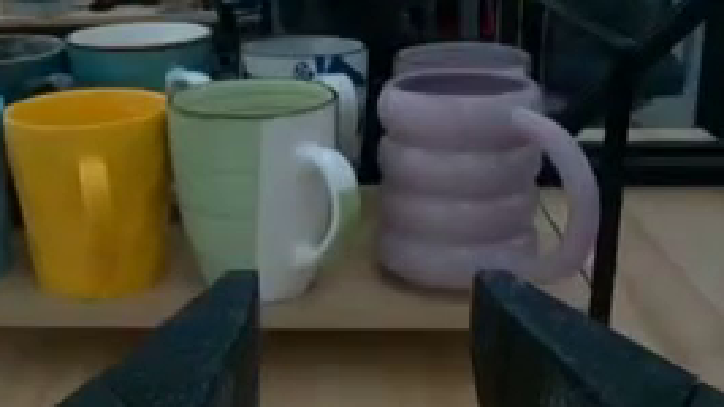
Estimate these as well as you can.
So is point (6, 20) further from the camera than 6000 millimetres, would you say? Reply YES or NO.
NO
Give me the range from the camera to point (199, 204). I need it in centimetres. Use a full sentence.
Point (199, 204) has a depth from the camera of 43.2 centimetres.
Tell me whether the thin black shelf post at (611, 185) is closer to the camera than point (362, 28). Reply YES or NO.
YES
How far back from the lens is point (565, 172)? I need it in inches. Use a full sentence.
Measured from the camera, point (565, 172) is 16.3 inches away.
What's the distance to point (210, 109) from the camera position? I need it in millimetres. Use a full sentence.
From the lens, point (210, 109) is about 464 millimetres away.
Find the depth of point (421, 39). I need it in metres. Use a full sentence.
From the viewpoint of this photo, point (421, 39) is 0.587 metres away.
